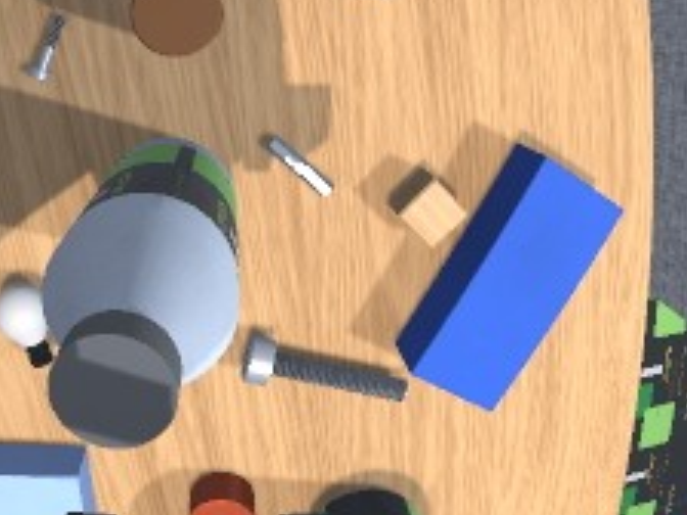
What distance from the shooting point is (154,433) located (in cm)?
15.3

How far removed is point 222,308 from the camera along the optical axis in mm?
191

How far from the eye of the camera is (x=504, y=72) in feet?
1.021

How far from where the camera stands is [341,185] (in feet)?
1.041

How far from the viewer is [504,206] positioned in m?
0.307

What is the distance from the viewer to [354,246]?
0.328 meters

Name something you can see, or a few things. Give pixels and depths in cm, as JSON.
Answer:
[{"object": "cube", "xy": [427, 209], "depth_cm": 30.3}, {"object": "block", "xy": [507, 280], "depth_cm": 30.7}, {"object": "cylinder", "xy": [176, 13], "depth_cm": 22.4}, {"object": "bottle", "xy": [151, 280], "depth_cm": 17.0}, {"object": "bolt", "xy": [314, 372], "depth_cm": 32.9}, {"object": "bulb", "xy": [23, 320], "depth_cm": 28.7}]

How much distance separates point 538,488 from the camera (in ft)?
1.294

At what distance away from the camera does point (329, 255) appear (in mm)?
327
